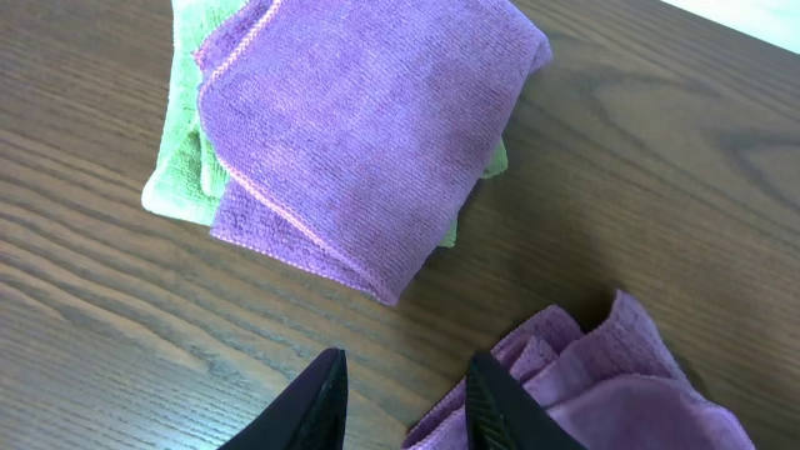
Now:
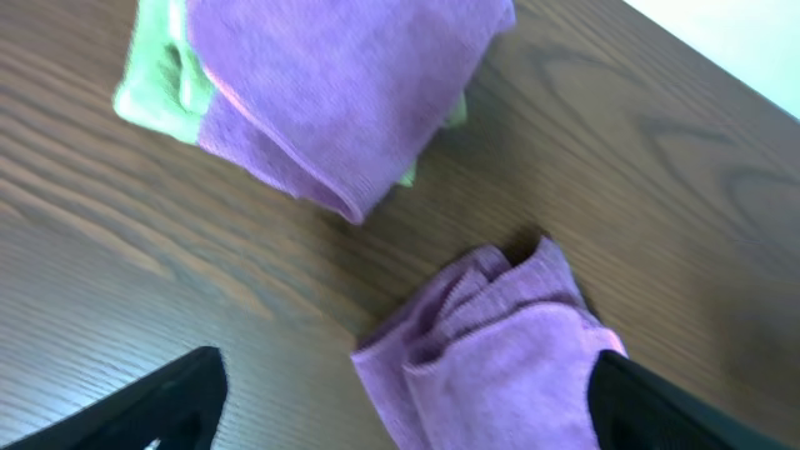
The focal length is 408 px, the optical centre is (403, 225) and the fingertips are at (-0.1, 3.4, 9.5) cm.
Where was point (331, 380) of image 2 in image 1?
out of view
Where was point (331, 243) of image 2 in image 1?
[370, 319]
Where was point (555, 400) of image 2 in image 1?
out of view
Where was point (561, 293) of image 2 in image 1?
[649, 361]
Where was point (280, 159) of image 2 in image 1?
[300, 241]
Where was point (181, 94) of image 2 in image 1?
[202, 180]
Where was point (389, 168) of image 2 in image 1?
[420, 238]
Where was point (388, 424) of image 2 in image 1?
out of view
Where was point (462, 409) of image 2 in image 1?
out of view
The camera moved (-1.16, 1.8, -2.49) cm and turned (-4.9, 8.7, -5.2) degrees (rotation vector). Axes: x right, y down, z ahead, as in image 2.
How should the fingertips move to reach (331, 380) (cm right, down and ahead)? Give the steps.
In image 1: out of view, so can't triangulate
Depth ~ 23.2 cm
Right of the camera = (x - centre x) * depth / focal length = (331 - 403) * 23.2 / 408 = -4.1 cm
Down from the camera = (y - centre y) * depth / focal length = (380 - 225) * 23.2 / 408 = 8.8 cm
Offset = (right, down, depth) - fingertips = (-4.1, 8.8, 23.2) - (-0.1, 3.4, 9.5) = (-4.0, 5.4, 13.7) cm
Would closing now pinch that exact spot? no
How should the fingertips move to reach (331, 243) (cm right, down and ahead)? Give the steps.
In image 1: (370, 319)
Lens distortion: small
Without the rotation = (370, 319) rotated by (4.9, -8.7, 5.2) degrees = (300, 279)
Shift in y = 279 - 243 = 36 px
Pixels from centre = 279 - 225 = 54 px
Depth = (focal length * move down - pixels from centre * move ahead) / shift = (408 * 1.8 - 54 * (-2.49)) / 36 = (734.4 - (-134.46)) / 36 = 868.86 / 36 = 24.1 cm
Right of the camera = (x - centre x) * depth / focal length = (331 - 403) * 24.1 / 408 = -4.3 cm
Down from the camera = (y - centre y) * depth / focal length = (243 - 225) * 24.1 / 408 = 1.1 cm
Offset = (right, down, depth) - fingertips = (-4.3, 1.1, 24.1) - (-0.1, 3.4, 9.5) = (-4.2, -2.3, 14.6) cm
Would closing now pinch that exact spot? no
